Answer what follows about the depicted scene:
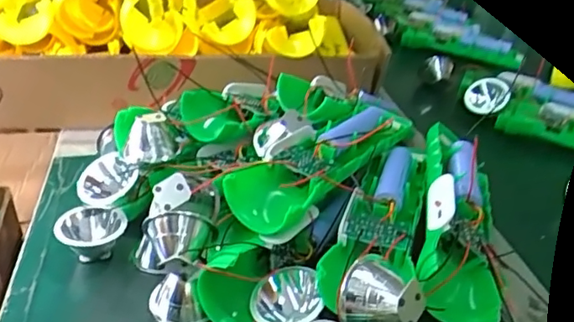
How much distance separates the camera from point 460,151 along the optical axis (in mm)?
382

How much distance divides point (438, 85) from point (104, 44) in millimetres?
363

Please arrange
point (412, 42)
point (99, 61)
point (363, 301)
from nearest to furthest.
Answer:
point (363, 301)
point (99, 61)
point (412, 42)

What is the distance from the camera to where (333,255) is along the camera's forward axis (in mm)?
323

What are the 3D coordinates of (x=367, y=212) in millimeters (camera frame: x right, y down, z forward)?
(49, 31, 346)

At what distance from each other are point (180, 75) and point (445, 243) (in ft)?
0.93

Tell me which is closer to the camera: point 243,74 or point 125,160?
point 125,160

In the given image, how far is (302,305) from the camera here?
13.14 inches

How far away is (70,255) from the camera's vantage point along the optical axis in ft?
1.21

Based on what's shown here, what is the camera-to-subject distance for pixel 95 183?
39.1 cm

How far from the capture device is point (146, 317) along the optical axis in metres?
0.34

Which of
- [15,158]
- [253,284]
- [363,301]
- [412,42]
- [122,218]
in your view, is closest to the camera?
[363,301]

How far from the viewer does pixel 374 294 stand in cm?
27.0

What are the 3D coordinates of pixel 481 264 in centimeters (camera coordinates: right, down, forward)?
(10.9, 5.8, 32.2)

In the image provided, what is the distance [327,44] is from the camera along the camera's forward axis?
55.6 cm

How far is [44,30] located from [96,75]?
2.54 inches

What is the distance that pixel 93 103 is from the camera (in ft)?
1.67

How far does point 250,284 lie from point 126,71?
0.784 ft

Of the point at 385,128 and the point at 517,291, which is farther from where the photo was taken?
the point at 385,128

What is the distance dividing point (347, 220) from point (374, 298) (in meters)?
0.07

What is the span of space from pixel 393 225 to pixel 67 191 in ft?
0.86

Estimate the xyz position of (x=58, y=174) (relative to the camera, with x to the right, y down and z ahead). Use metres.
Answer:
(-0.187, 0.011, 0.470)

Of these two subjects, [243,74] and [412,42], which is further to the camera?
[412,42]
